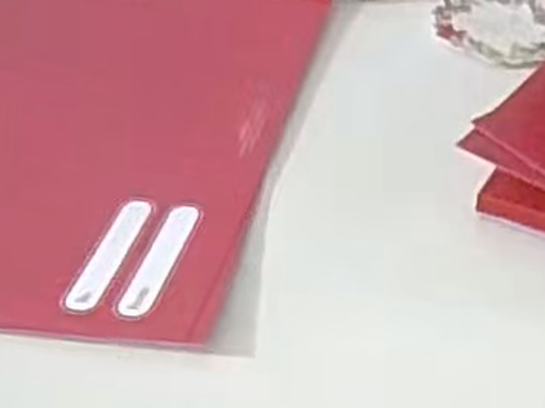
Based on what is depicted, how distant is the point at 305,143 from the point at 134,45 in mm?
118

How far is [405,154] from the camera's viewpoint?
430 mm

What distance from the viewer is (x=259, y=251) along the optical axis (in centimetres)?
38.7

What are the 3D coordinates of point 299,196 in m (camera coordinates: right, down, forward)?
(0.011, -0.003, 0.412)

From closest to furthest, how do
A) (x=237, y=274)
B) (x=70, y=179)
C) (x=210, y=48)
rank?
(x=237, y=274) → (x=70, y=179) → (x=210, y=48)

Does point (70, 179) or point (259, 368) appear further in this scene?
point (70, 179)

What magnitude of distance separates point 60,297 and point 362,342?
10.8 cm

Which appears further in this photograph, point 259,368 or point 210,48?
point 210,48

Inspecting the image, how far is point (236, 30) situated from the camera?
1.675 feet

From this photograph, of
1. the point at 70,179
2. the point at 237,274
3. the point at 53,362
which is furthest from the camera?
the point at 70,179

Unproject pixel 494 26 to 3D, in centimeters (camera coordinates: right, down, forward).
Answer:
(11.5, -9.2, 51.2)

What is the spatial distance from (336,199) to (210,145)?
0.224ft

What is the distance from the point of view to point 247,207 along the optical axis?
409 millimetres

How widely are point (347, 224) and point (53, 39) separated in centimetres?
20.1

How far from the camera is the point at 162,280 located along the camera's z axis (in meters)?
0.38

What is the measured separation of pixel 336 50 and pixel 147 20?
0.10 m

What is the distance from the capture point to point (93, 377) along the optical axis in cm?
34.2

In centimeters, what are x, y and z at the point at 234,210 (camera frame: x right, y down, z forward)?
(-1.5, 0.2, 40.8)

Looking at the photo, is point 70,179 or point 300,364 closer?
point 300,364

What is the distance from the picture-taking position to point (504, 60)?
1.609ft

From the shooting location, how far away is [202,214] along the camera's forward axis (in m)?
0.41

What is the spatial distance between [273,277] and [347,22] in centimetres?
18.5

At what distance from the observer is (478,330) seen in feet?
1.18
